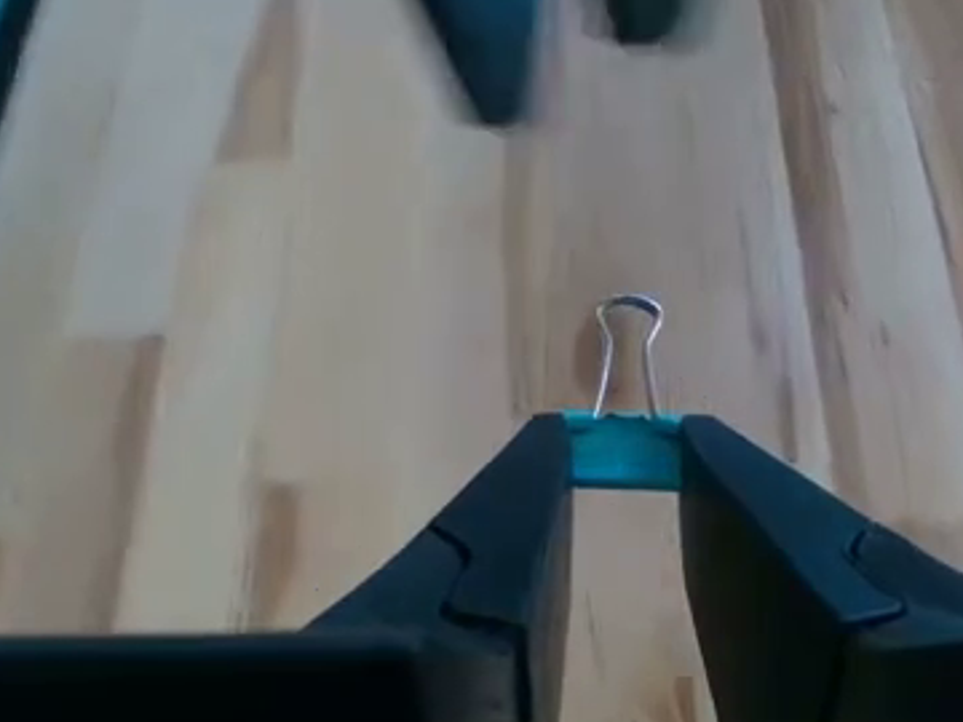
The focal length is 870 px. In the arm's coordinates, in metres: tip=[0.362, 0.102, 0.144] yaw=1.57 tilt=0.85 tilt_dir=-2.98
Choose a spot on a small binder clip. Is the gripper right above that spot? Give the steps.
Small binder clip: at (619, 423)
Spot straight below the gripper: (631, 449)
Offset right in the picture ≈ -0.001 m
Offset up in the picture ≈ 0.003 m
Picture right, in the arm's axes = (cos(yaw), sin(yaw)) = (cos(1.57), sin(1.57)) = (0.001, 1.000)
Picture up, in the arm's axes = (-sin(yaw), cos(yaw)) = (-1.000, 0.001)
Move = offset right × picture right + offset up × picture up = -0.001 × (0.001, 1.000) + 0.003 × (-1.000, 0.001) = (-0.003, -0.001) m
Goal = tip + move = (0.362, 0.102) + (-0.003, -0.001) = (0.359, 0.101) m
Length of the move = √((-0.003)² + (-0.001)²) = 0.003 m
Lined up (within 0.02 m)? 0.003 < 0.02, so yes
